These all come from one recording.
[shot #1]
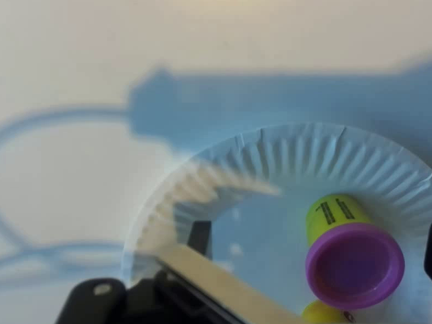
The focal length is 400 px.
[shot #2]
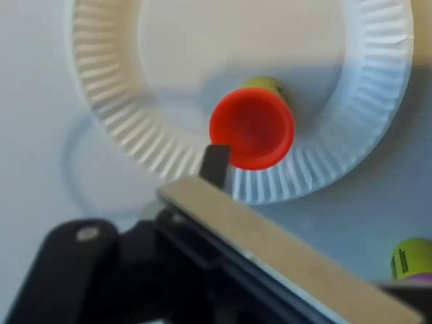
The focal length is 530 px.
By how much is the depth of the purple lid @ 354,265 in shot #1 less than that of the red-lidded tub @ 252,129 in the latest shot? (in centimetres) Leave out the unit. 10.5
